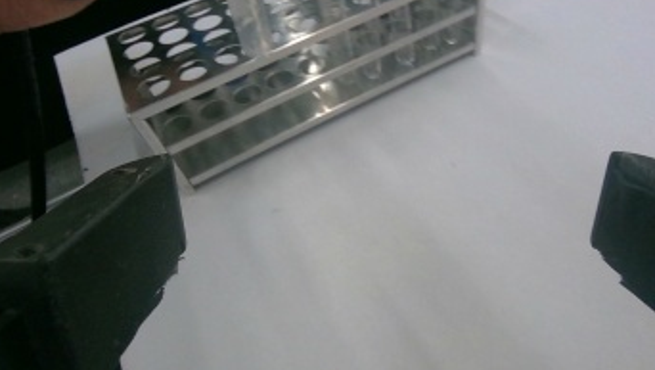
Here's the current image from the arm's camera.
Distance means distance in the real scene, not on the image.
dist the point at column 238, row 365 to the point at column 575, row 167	0.213 meters.
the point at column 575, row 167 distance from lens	0.234 meters.
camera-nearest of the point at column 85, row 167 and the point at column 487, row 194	The point at column 487, row 194.
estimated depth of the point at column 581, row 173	0.230 meters.
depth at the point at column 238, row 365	0.204 meters.
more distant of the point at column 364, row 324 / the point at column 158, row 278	The point at column 364, row 324.
